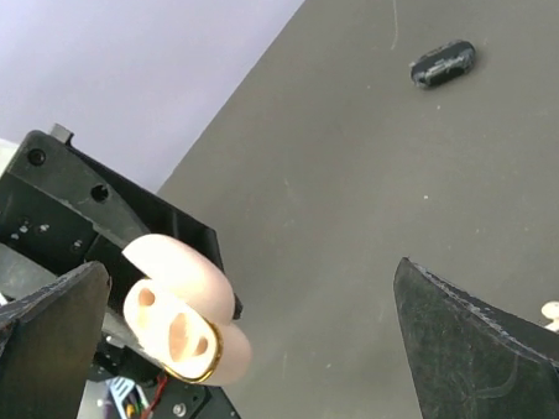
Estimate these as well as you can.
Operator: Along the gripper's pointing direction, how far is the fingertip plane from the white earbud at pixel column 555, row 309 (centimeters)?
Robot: Approx. 8.6 cm
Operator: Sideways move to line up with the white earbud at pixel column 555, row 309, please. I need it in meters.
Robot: 0.216 m right
